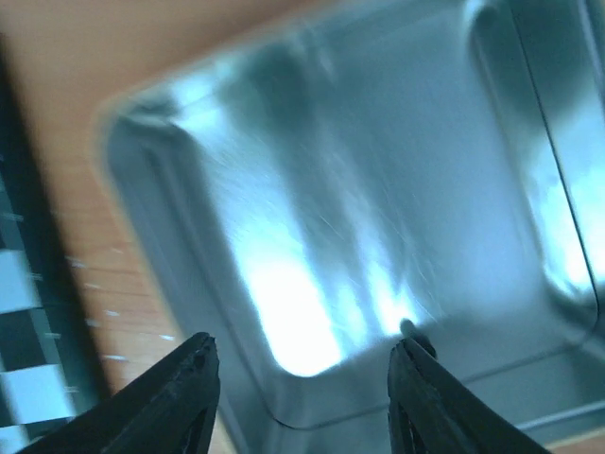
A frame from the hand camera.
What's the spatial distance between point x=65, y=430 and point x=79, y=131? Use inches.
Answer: 7.0in
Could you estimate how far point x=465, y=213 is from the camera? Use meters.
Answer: 0.183m
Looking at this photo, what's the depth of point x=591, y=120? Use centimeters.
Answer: 17.1cm
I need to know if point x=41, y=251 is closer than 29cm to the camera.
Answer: yes
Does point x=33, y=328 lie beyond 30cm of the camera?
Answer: no
